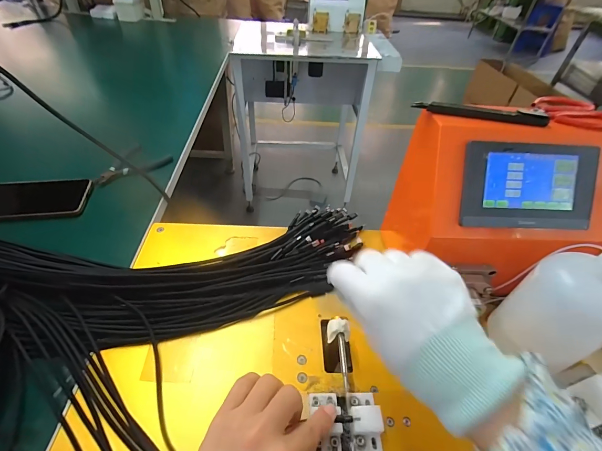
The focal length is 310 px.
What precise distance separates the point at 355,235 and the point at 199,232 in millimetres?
229

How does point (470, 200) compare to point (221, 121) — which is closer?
point (470, 200)

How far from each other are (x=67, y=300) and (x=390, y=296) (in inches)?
13.60

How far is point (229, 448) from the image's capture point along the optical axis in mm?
209

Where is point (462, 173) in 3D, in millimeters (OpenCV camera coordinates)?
(161, -52, 308)

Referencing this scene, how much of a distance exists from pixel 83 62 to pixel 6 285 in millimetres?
1445

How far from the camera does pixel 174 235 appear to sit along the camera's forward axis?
437mm

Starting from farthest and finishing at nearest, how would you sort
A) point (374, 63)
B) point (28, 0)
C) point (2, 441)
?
point (28, 0) > point (374, 63) > point (2, 441)

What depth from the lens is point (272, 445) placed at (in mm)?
206

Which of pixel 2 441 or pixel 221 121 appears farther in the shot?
pixel 221 121

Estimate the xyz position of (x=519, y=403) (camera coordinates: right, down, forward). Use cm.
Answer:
(11.5, 9.4, 16.3)

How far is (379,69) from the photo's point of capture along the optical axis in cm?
110.8

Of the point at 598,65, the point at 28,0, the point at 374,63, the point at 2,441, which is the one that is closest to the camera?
the point at 2,441

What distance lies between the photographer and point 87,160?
984mm

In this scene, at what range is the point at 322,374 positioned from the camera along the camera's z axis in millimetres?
318

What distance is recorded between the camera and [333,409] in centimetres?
26.4

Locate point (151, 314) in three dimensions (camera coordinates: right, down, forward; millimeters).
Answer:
(-163, 97, 337)

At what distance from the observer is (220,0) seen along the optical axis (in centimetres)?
138.3

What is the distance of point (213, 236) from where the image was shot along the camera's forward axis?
43.9cm

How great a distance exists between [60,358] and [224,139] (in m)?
1.47

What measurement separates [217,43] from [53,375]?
1623 mm

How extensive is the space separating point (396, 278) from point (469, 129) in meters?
0.19

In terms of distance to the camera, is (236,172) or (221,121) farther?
(236,172)
